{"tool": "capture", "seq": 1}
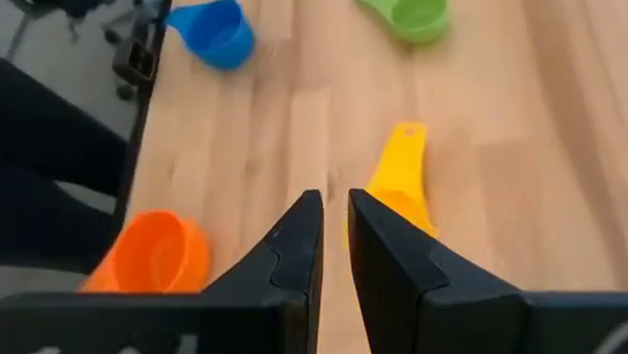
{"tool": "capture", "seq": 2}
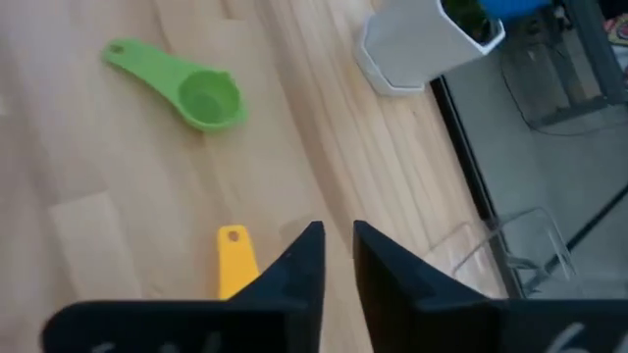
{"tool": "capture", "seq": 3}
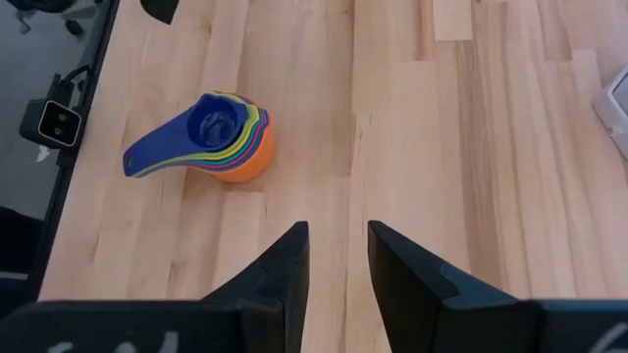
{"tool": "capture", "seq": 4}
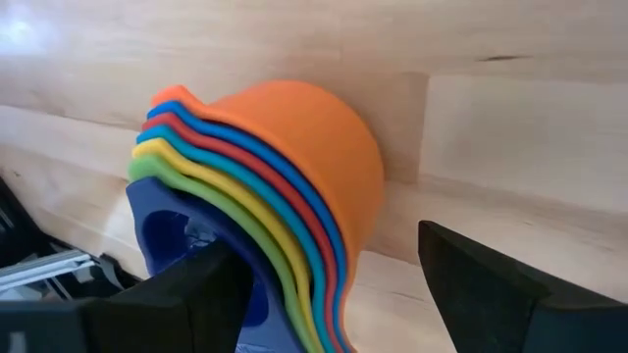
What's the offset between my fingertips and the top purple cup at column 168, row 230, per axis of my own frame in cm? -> left 5.7, then up 0.3, then back 0.4
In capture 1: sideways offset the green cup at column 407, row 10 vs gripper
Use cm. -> right 10.6
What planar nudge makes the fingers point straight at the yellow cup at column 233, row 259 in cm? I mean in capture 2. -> left 8.0, then down 11.3
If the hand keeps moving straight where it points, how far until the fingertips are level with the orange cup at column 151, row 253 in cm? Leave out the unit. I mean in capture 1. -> 25.5
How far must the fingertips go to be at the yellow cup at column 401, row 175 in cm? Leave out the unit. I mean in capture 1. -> 25.6
